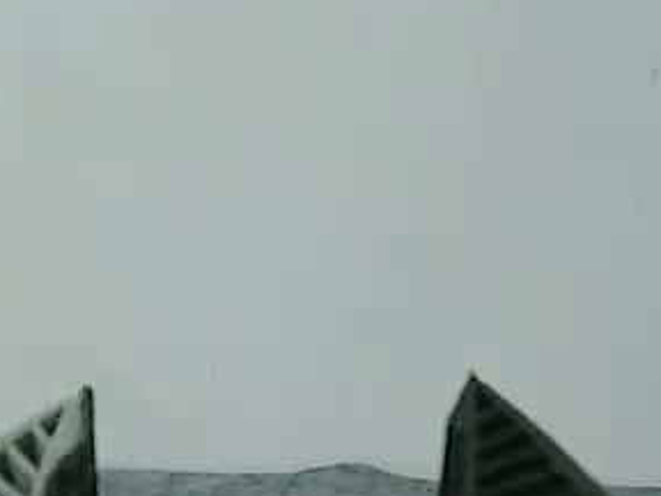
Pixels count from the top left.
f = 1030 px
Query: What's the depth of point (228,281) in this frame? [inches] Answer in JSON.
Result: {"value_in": 18.6}
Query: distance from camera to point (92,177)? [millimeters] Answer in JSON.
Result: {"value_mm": 468}
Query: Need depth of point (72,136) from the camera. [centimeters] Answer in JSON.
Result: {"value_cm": 46.5}
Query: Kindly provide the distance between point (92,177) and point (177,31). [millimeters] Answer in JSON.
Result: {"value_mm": 79}
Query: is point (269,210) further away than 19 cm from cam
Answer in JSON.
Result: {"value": true}
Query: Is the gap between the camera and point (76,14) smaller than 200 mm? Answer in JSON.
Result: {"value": false}
